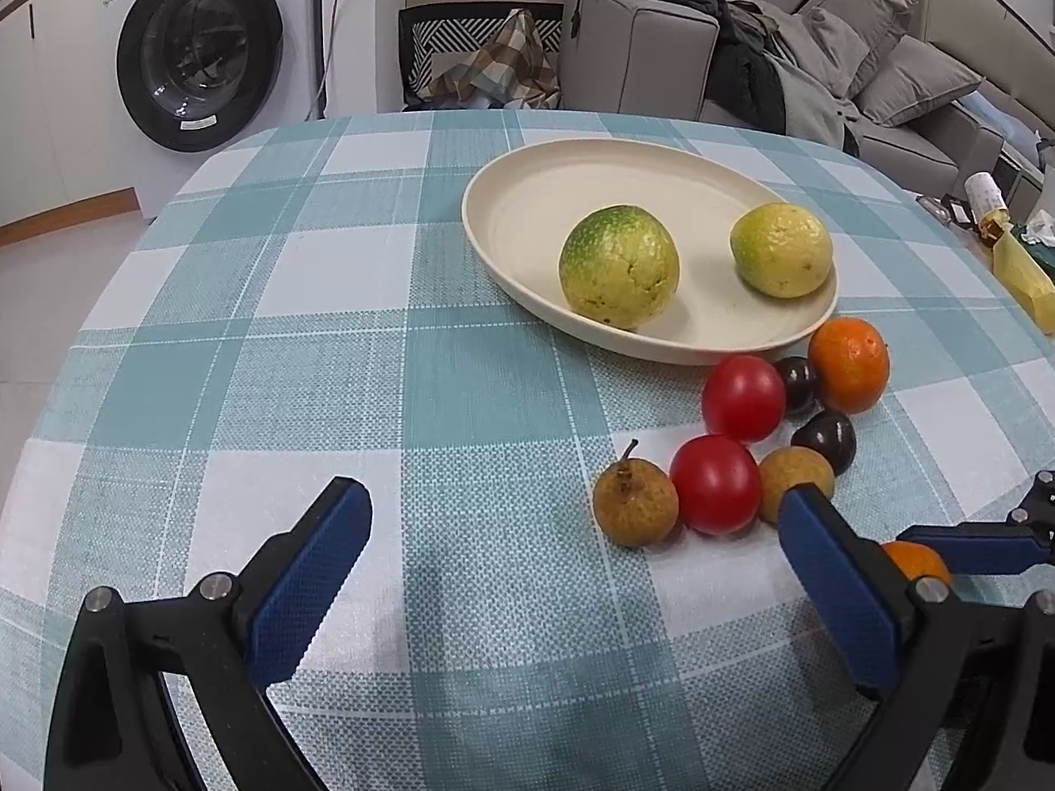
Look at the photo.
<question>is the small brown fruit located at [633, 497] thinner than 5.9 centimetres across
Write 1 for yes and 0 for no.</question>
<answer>1</answer>
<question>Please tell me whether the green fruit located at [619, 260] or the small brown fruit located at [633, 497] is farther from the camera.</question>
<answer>green fruit</answer>
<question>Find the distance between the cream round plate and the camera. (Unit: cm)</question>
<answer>27.1</answer>
